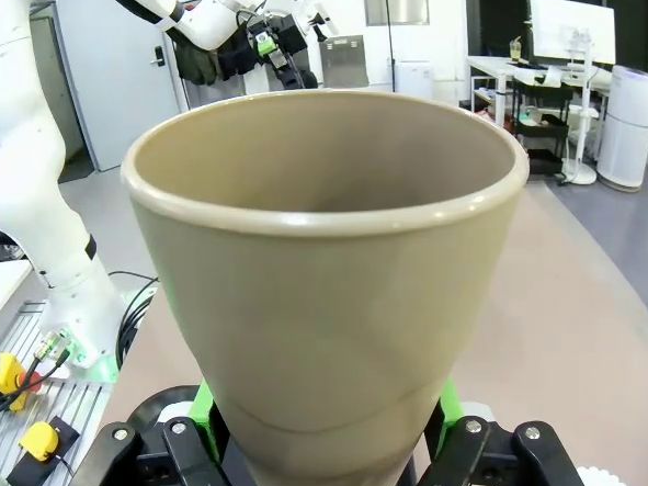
> How far away does the spot at pixel (538, 122) sit from the point where this was shot?
2.32 meters
> is the spot at pixel (123, 108) closer than 8.1 meters to the camera
Return a boolean.
True
> How far into the scene is the spot at pixel (237, 313), counting from the camera?
0.06 meters
> Seen from the camera, which is farther off, the spot at pixel (591, 201) or the spot at pixel (206, 453)?
The spot at pixel (591, 201)
> how far between the spot at pixel (237, 313) and the spot at pixel (123, 108)
4.29 meters
> Taking depth into account, what's the distance between the spot at pixel (478, 21) and the spot at pixel (131, 445)?
4.37 meters
> Which of these two is further from the camera: the spot at pixel (131, 445), the spot at pixel (478, 21)?
The spot at pixel (478, 21)
